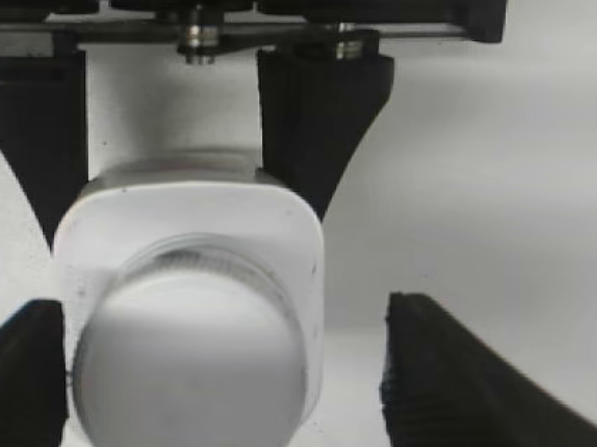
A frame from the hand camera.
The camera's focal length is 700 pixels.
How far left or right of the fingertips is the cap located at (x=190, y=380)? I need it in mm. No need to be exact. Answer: left: 6
